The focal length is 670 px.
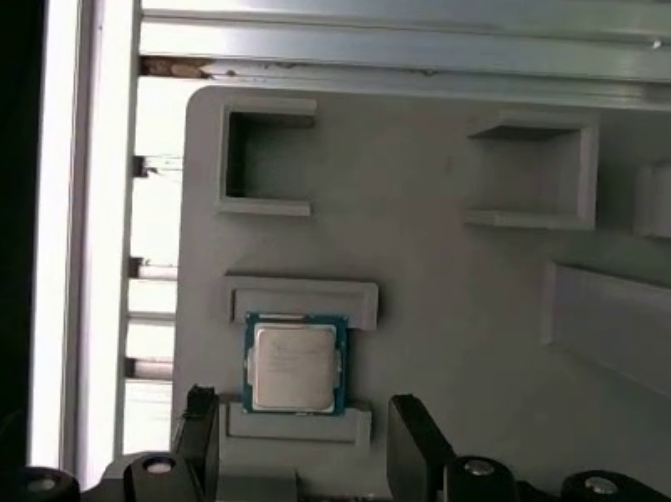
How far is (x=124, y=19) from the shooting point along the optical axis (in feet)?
0.81

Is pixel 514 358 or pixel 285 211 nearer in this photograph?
pixel 285 211

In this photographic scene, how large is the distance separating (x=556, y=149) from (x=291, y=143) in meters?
0.10

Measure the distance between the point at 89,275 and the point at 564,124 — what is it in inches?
7.22

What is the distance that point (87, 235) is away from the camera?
0.26 metres

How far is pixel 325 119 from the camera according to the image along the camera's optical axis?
252mm

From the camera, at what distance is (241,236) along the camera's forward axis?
0.25m

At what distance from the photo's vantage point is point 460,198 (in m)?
0.26

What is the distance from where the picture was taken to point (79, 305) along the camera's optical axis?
258 mm

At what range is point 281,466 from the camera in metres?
0.26

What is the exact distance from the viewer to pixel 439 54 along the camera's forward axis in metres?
0.26

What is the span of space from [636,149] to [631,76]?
30mm

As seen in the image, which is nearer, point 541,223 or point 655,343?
point 655,343

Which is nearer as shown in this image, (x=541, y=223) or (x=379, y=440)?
(x=541, y=223)

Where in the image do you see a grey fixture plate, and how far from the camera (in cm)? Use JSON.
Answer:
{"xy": [464, 315], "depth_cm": 26.3}

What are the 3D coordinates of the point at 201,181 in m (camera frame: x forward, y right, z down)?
(0.250, -0.051, -0.027)

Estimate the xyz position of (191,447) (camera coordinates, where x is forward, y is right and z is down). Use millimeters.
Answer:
(127, -28, 37)

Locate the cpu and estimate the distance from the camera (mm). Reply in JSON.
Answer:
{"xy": [297, 365], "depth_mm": 245}

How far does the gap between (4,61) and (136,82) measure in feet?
3.05
